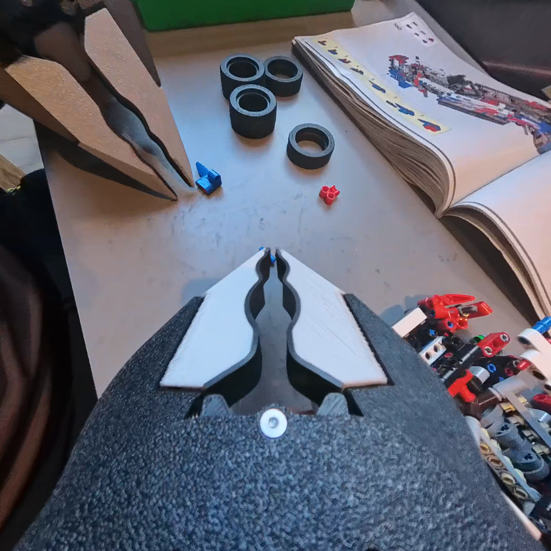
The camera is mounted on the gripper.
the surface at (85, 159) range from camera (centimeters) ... 20
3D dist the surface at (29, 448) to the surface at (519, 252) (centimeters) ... 39
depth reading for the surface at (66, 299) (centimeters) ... 23
